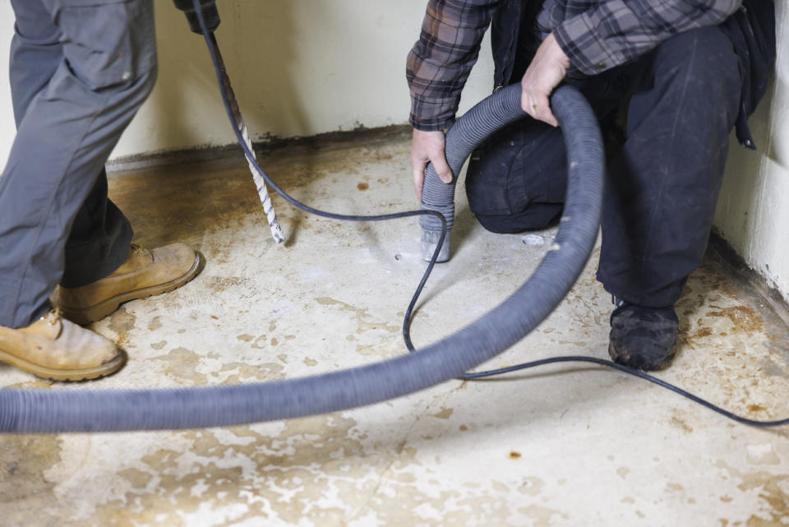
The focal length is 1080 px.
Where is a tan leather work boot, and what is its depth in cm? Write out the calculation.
Pixel: (130, 281)
Opposite edges: (61, 309), (197, 253)
Size in the image = √((197 - 61)² + (309 - 253)²) = 147 px
Actual size ≈ 29.4 cm
Distance = focal length × actual size / size in the image = 1080 × 29.4 / 147 = 216.0 cm
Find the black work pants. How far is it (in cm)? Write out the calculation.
Pixel: (636, 168)
Opposite edges: (498, 232), (740, 84)
Size in the image = √((740 - 498)² + (232 - 84)²) = 284 px
Actual size ≈ 49.6 cm
Distance = focal length × actual size / size in the image = 1080 × 49.6 / 284 = 188.6 cm
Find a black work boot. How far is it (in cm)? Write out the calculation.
Pixel: (643, 335)
Opposite edges: (611, 324), (675, 348)
Size in the image = √((675 - 611)² + (348 - 324)²) = 68 px
Actual size ≈ 12.3 cm
Distance = focal length × actual size / size in the image = 1080 × 12.3 / 68 = 195.4 cm
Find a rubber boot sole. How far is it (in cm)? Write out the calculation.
Pixel: (129, 296)
Opposite edges: (68, 319), (201, 268)
Size in the image = √((201 - 68)² + (319 - 268)²) = 142 px
Actual size ≈ 28.1 cm
Distance = focal length × actual size / size in the image = 1080 × 28.1 / 142 = 213.7 cm
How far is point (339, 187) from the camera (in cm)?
258.3
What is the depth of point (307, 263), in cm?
227.6
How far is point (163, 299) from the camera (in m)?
2.171
